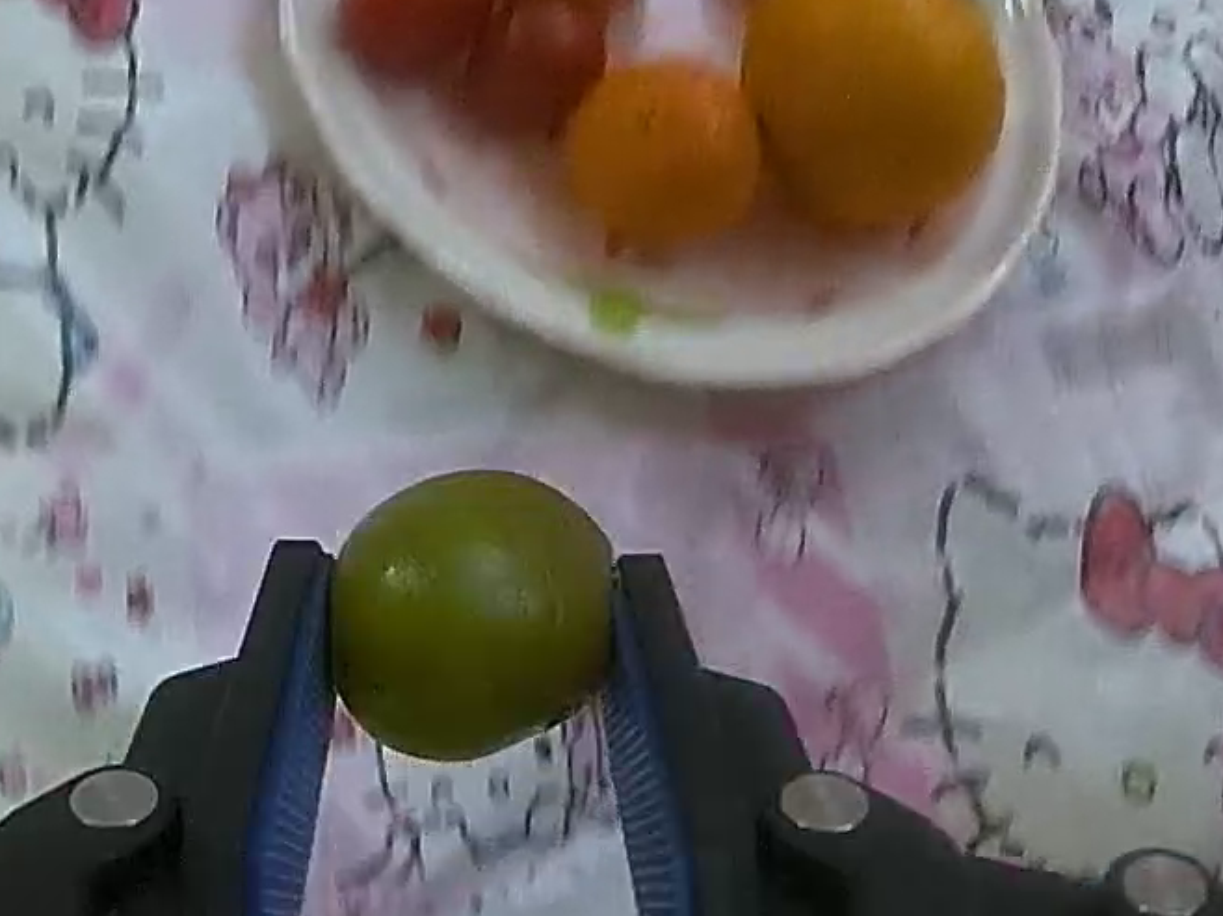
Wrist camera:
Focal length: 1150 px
Which is narrower in reality: the white plate near (770, 305) or the green fruit near (471, 599)? -> The green fruit.
Does moving the white plate near (770, 305) to where the green fruit near (471, 599) is mean moving it farther from the camera or closer to the camera? -> Closer.
To put the white plate near (770, 305) where the green fruit near (471, 599) is, should it go right or left in the photo? -> Left.
Image-space vertical direction needed to move the green fruit near (471, 599) onto the white plate near (770, 305): up or down? -> Up.
